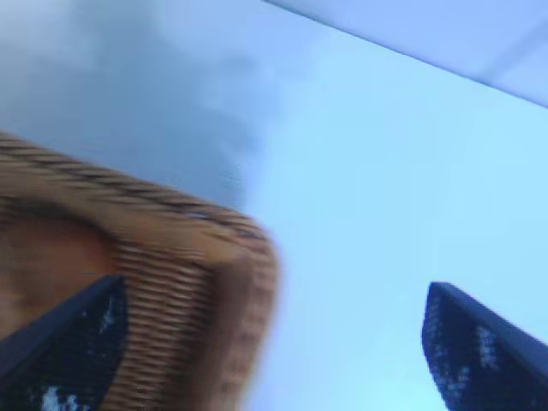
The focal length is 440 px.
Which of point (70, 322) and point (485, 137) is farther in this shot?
point (485, 137)

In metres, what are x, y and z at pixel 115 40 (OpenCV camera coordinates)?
(-0.116, -0.111, 0.317)

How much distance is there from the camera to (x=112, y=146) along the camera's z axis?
1.015 ft

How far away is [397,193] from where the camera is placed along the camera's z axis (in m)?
0.30

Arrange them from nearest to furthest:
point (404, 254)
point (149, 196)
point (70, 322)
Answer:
point (70, 322) → point (149, 196) → point (404, 254)

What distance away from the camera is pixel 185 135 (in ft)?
1.02

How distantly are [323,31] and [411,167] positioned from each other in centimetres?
11.7

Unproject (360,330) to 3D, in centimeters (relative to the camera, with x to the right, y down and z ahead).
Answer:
(5.6, 9.0, 29.5)

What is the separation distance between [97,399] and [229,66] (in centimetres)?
25.5

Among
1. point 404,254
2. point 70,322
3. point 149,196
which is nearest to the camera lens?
point 70,322

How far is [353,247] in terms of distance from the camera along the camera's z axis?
0.30 meters

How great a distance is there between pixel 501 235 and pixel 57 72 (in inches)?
12.93

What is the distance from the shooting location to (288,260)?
0.985 ft

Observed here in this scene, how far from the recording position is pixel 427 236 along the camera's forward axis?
301 mm

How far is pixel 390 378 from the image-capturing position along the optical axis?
292 mm

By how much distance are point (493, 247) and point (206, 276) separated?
0.19 meters

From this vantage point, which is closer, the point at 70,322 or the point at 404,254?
the point at 70,322

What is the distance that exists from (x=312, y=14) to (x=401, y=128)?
0.334 feet

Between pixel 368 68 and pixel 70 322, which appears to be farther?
pixel 368 68

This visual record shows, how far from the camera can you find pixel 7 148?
9.00 inches

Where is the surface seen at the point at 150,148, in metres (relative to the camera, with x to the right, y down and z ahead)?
(-0.089, -0.033, 0.310)

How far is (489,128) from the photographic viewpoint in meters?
0.31

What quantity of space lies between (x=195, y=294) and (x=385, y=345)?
13.0 centimetres
